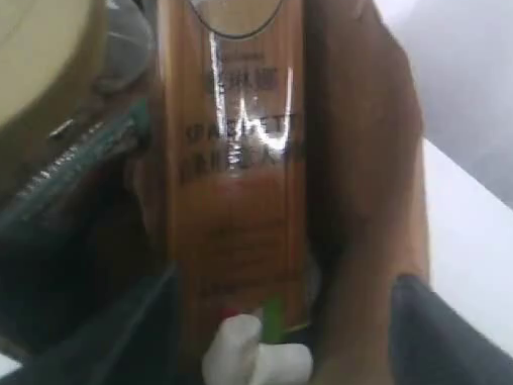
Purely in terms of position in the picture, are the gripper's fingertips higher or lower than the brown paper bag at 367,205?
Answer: lower
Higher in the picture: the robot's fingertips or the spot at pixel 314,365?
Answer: the robot's fingertips
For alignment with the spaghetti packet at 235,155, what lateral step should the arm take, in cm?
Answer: 2.3cm left
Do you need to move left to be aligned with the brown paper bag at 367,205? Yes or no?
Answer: no
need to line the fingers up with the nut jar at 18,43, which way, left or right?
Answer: left
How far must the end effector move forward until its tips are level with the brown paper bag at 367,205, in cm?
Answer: 12.0cm
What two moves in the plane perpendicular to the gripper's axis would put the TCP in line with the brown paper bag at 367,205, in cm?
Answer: 4.0cm right; 2.7cm down
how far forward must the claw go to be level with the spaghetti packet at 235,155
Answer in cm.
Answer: 11.5cm
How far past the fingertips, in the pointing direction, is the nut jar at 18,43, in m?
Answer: 0.030m
